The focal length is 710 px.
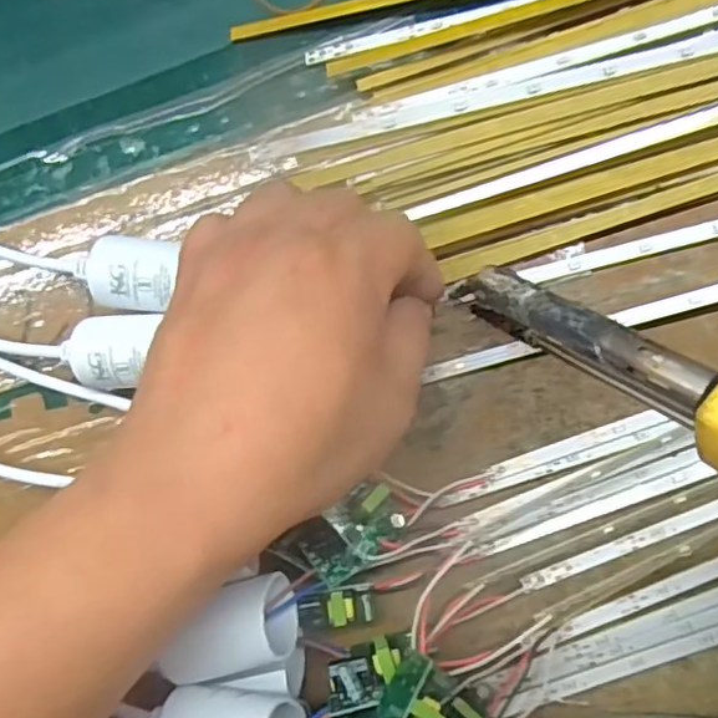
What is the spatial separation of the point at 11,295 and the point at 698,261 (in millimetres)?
271

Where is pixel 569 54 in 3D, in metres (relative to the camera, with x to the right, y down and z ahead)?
(0.073, -0.106, 0.251)

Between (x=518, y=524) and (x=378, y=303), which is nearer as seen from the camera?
(x=378, y=303)

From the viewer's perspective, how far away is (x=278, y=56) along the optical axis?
0.283 meters

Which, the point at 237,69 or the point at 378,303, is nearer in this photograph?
the point at 378,303

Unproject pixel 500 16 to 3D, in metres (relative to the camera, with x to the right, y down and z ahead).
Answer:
(0.051, -0.124, 0.261)

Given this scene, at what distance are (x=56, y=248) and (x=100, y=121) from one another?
0.183ft

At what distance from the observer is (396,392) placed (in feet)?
0.709

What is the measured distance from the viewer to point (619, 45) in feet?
0.813

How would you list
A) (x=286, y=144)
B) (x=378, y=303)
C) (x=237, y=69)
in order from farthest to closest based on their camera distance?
(x=237, y=69)
(x=286, y=144)
(x=378, y=303)

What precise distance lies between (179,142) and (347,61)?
0.246 ft

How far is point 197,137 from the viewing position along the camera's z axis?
28.7 centimetres

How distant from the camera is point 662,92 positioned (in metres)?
0.247

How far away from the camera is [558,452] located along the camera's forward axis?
0.876 feet

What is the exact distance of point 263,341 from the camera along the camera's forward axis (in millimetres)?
188

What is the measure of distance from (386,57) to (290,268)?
0.125m

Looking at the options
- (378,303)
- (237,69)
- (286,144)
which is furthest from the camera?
(237,69)

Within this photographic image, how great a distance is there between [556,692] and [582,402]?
0.106 meters

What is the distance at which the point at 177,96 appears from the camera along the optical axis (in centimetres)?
28.8

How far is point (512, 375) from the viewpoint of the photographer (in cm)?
26.9

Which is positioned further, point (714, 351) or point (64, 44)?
point (64, 44)

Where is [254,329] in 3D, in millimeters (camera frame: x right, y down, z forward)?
(-28, -8, 190)

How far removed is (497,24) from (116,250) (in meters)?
0.163
